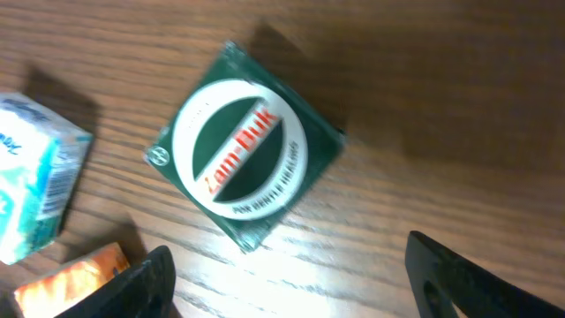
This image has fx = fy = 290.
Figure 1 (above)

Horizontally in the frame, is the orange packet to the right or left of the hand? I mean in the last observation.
Left

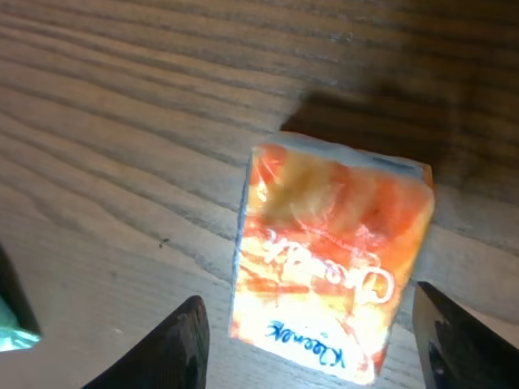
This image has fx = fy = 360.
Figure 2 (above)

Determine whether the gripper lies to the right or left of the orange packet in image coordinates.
Left

